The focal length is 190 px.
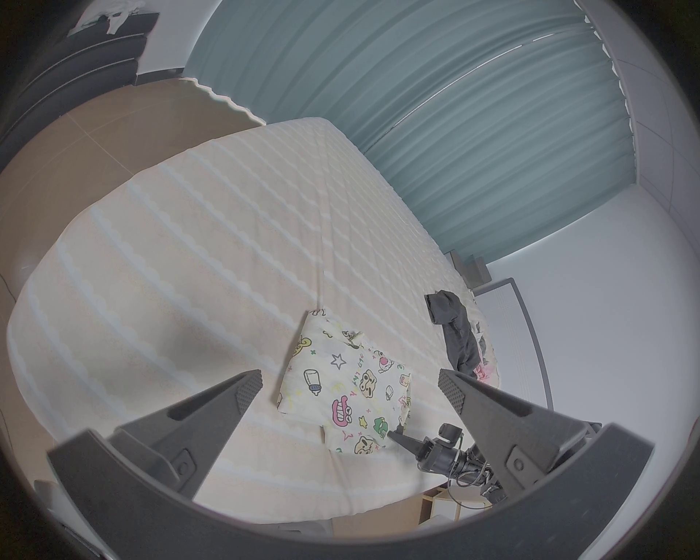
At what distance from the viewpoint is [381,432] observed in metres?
0.271

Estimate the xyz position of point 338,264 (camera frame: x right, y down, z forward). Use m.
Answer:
(-0.027, -0.038, 0.457)

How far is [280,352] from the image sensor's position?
273 mm

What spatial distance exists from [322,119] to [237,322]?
1.144m

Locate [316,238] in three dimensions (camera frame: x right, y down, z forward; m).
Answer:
(-0.078, -0.096, 0.435)

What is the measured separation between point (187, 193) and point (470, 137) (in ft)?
5.179

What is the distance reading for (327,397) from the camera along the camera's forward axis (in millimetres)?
241

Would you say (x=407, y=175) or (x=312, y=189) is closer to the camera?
(x=312, y=189)

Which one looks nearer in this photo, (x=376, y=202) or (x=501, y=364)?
(x=376, y=202)

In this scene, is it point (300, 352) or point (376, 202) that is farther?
point (376, 202)

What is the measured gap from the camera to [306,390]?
0.228m

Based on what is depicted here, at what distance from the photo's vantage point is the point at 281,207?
1.304 feet

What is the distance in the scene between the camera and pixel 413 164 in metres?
1.222

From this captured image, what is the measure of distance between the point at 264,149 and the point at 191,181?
0.258 meters

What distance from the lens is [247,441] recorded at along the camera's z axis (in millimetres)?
179

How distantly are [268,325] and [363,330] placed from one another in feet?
0.729

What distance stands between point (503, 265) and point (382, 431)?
6.903ft

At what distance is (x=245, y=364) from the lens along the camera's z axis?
0.228 metres

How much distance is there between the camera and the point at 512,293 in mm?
1400

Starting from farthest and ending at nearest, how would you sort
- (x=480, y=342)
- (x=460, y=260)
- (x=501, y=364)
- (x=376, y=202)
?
(x=460, y=260)
(x=501, y=364)
(x=480, y=342)
(x=376, y=202)

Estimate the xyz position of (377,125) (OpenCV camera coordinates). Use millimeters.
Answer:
(189, -1052, 1055)

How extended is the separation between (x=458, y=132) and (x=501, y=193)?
24.76 inches

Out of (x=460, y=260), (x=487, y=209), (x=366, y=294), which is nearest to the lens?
(x=366, y=294)
